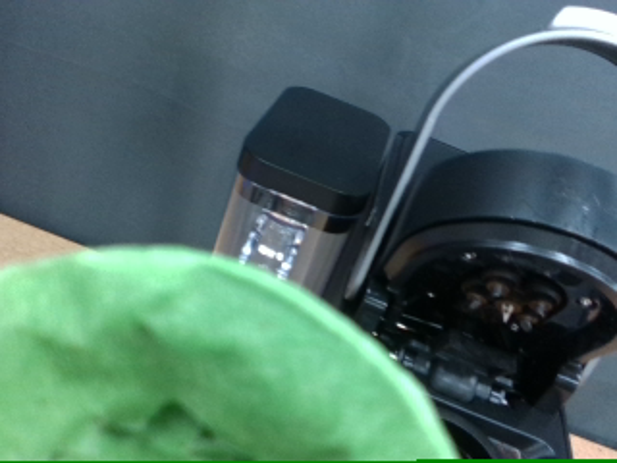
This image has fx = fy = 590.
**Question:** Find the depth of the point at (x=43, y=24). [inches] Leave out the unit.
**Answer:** 21.9

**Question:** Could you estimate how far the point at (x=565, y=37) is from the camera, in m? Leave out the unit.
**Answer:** 0.243

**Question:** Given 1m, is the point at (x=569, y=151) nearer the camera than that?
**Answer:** yes

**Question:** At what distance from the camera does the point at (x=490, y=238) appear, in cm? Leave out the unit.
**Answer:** 21.0

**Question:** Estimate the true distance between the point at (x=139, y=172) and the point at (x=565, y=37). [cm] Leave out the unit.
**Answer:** 46.6

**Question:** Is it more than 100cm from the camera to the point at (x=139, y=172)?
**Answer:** no

